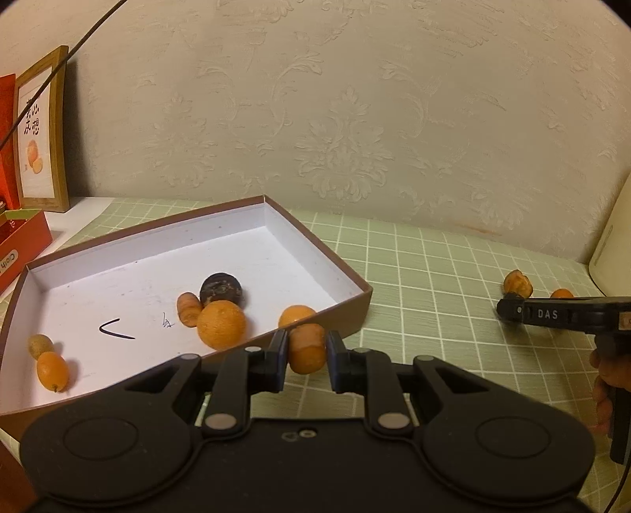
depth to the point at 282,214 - 13.3 inches
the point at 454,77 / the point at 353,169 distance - 8.1 inches
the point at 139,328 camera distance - 9.2 inches
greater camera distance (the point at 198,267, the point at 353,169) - the point at 353,169
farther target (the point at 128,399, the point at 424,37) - the point at 424,37
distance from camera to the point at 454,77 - 11.8 inches
